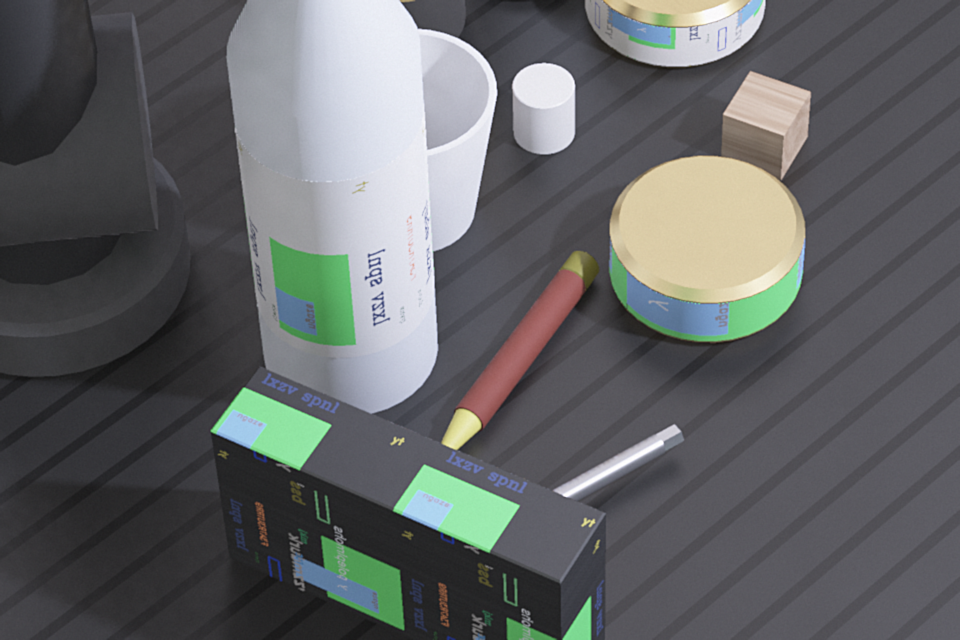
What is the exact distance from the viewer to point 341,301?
131.4 centimetres

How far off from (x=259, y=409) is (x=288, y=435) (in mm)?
18

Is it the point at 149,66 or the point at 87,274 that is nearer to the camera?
the point at 87,274

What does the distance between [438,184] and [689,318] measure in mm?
123

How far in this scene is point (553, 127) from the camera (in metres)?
1.454

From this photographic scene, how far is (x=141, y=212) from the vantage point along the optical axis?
1.337 metres

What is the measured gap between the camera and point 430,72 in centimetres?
142.5

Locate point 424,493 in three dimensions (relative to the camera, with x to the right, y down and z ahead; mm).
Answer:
(-21, 67, 1237)

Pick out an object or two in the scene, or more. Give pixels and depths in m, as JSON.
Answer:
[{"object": "box", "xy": [402, 523], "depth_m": 1.237}, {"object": "block", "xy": [766, 124], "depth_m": 1.435}]

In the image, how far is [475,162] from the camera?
1.395 m

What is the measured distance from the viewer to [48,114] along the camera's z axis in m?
1.294

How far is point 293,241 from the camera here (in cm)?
129.0

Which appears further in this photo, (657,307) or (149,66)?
(149,66)

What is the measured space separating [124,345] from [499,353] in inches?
6.43

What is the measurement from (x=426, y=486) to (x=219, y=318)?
0.206 metres

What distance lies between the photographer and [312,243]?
1287 mm

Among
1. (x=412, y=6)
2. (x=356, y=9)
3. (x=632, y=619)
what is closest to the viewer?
(x=356, y=9)

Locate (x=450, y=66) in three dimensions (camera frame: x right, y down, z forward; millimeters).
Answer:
(-13, -112, 1418)
